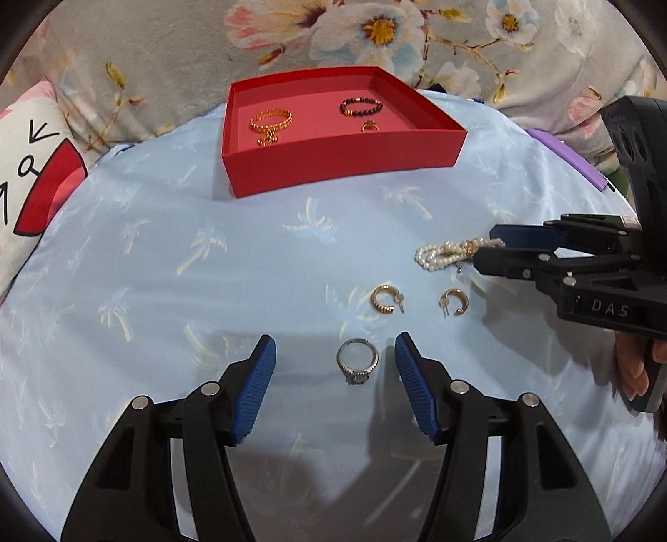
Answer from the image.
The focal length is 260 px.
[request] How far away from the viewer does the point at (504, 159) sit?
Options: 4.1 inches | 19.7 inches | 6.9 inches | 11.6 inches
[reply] 11.6 inches
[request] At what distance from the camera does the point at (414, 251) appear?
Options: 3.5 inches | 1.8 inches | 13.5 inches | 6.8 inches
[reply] 6.8 inches
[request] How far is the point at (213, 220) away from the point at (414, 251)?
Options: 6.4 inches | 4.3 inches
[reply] 6.4 inches
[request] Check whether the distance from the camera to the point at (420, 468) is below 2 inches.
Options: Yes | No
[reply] No
